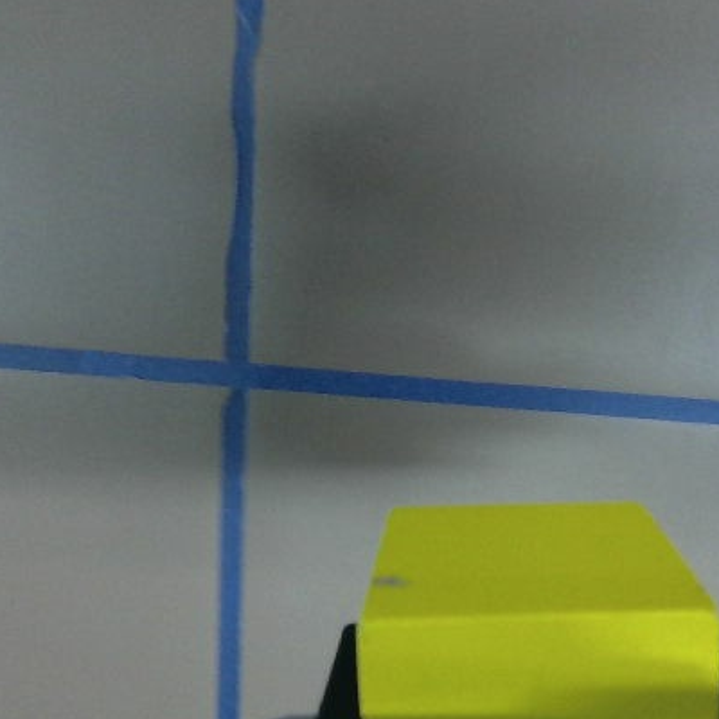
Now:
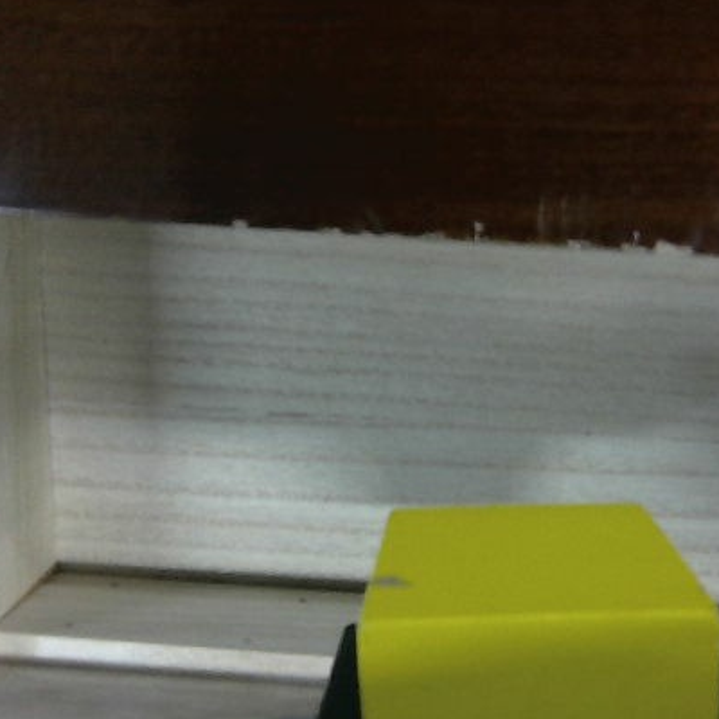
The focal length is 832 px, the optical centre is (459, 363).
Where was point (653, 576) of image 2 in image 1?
moved
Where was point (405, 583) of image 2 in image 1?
moved
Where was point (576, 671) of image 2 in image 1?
moved
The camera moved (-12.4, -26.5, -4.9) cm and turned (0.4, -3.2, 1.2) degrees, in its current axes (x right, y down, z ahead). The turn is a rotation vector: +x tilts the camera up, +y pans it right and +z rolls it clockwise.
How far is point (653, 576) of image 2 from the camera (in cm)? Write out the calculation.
In image 1: it moved, so can't triangulate
Depth ≈ 12.5 cm
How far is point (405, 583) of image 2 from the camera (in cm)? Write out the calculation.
In image 1: it moved, so can't triangulate
Depth ≈ 12.4 cm
